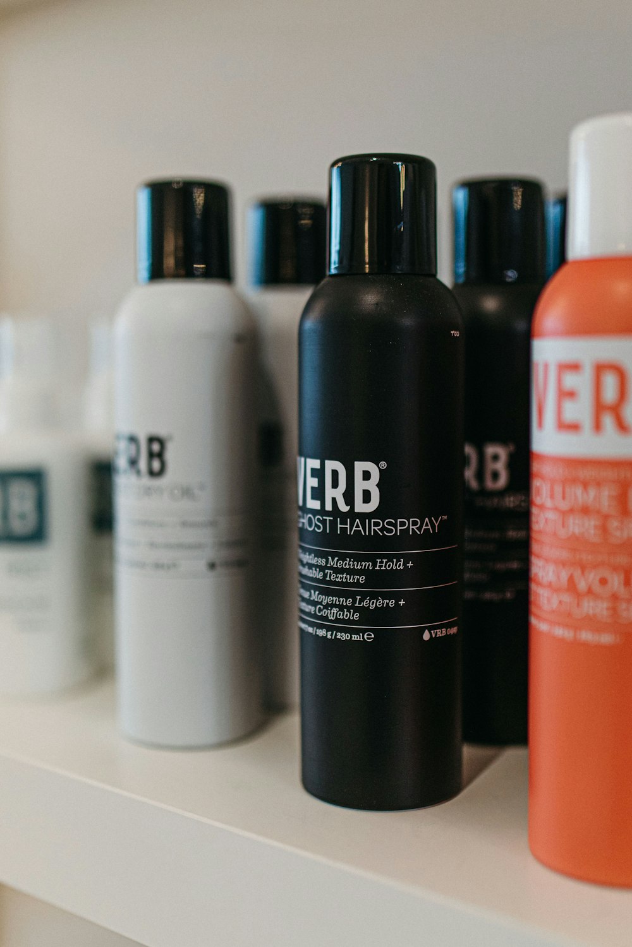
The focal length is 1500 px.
Can u tell how long the white bottle seen at (186, 480) is
A. 0.339 meters B. 0.210 meters
Answer: B.
Would the white bottle seen at (186, 480) make it through a 0.021 meters-wide passage?
A. No B. Yes
Answer: A.
Would a 0.02 meters slot accommodate the black cap seen at (383, 215) widthwise?
A. No B. Yes
Answer: A.
Any idea how wide the black spray can seen at (383, 500) is?
A. 0.051 meters B. 0.026 meters C. 0.007 meters D. 0.013 meters
Answer: A.
length the black spray can seen at (383, 500) please
A. 0.462 meters B. 0.314 meters C. 0.679 meters D. 0.213 meters
Answer: D.
Need to know how long the blurred white bottle in background seen at (279, 416) is before moving on.
A. 0.297 meters B. 0.653 meters C. 0.201 meters D. 0.441 meters
Answer: C.
